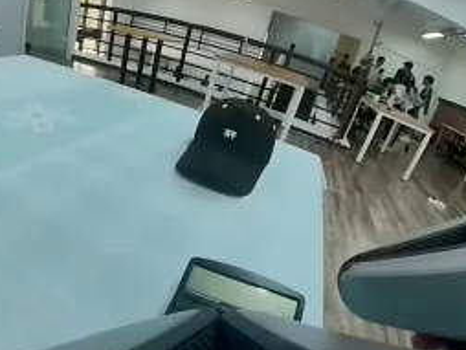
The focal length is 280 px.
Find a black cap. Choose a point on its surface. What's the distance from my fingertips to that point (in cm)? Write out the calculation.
Where the fingertips would meet: at (238, 303), depth ≈ 11.0 cm
Black cap: at (226, 147), depth ≈ 50.8 cm
Ahead = object depth − fingertip depth = 50.8 − 11.0 = 39.8 cm
Right of the fingertips ≈ 0.6 cm
Down from the fingertips ≈ -10.7 cm
Straight-line distance = √(ahead² + right² + down²) = √(39.8² + 0.6² + (-10.7)²) = 41.2 cm
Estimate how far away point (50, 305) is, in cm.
21.0
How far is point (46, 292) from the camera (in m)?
0.22
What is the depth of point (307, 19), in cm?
441.5
